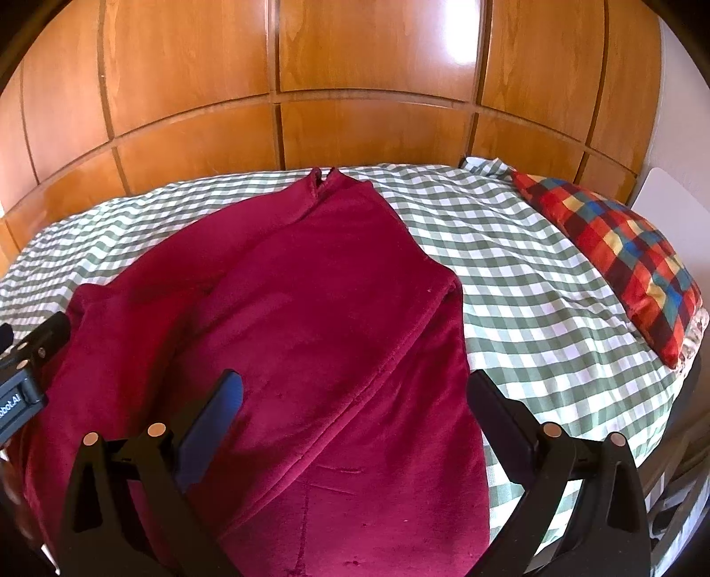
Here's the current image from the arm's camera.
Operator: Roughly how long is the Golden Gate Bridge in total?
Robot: About 2.7 km
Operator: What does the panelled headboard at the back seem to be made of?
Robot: It seems to be made of polished, varnished wood.
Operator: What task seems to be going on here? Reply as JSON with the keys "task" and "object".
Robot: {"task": "folding or spreading out", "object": "dark red cloth item"}
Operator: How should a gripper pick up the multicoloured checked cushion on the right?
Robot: Pinch it firmly by a corner or edge and lift slowly so the cover isn't pulled.
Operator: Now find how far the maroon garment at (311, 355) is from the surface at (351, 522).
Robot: Approximately 4.4 inches
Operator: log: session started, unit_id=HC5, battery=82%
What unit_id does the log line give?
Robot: HC5
